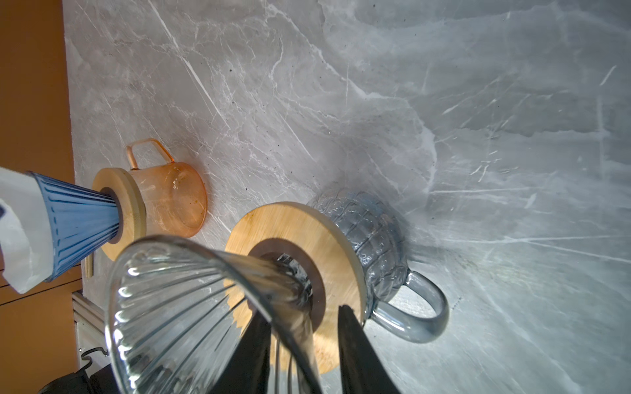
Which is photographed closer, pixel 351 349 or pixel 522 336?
pixel 351 349

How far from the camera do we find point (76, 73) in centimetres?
47.7

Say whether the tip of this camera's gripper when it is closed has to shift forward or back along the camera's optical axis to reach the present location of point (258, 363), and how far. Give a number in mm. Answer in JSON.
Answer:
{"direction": "back", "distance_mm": 31}

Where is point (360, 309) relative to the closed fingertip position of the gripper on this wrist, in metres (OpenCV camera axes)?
(0.028, 0.007, 0.020)

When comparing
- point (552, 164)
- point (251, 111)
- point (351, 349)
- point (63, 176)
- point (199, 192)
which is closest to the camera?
point (351, 349)

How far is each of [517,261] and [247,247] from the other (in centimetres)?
20.2

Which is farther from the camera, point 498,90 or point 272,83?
point 272,83

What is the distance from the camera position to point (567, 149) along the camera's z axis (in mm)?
152

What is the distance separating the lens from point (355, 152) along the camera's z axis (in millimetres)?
218

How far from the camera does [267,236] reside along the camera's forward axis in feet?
0.451

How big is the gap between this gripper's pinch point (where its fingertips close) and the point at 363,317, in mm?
44

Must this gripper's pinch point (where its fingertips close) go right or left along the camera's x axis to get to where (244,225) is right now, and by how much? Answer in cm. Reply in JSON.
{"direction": "left", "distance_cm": 4.1}

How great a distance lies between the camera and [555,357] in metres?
0.163

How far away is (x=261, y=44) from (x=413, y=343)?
0.335 m

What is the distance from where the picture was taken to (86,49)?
44.7 centimetres

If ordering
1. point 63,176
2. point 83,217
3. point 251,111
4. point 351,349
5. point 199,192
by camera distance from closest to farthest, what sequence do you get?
point 351,349 < point 83,217 < point 251,111 < point 199,192 < point 63,176

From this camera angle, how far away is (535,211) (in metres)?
0.162

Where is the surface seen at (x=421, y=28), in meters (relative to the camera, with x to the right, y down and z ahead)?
(0.095, -0.127, 0.185)

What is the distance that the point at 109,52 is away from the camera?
0.408 meters

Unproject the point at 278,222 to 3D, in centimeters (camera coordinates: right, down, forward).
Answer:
(-1.8, 1.8, 13.4)

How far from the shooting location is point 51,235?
17.7 cm

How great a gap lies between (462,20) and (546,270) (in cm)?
18.7

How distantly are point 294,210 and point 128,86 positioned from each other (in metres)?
0.438

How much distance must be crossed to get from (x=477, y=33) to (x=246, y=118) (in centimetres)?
23.4

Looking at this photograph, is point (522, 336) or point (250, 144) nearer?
point (522, 336)

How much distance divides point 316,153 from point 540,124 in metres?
0.176

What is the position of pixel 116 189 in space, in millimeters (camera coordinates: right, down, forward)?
(-202, -1, 233)
